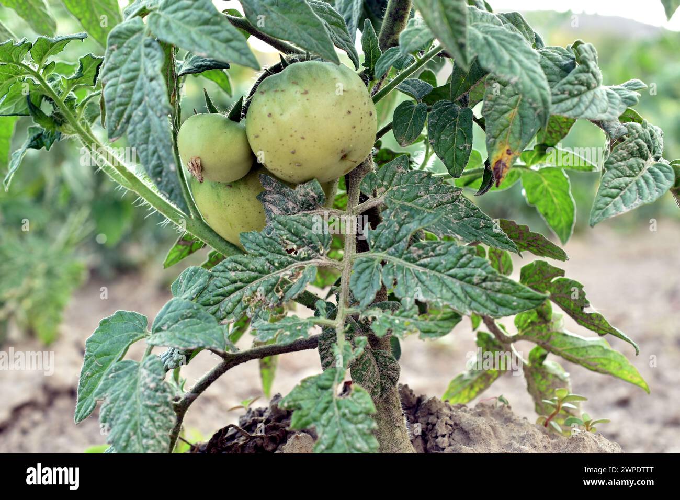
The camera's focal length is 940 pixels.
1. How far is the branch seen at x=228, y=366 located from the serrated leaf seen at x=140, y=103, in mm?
153 millimeters.
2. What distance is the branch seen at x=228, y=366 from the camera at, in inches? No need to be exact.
19 inches.
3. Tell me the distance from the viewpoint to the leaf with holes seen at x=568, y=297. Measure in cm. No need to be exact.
51 centimeters.
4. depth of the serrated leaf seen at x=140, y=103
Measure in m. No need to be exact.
0.39 meters.
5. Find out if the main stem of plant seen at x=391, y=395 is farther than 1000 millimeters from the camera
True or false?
False.
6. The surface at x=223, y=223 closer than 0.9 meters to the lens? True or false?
True.
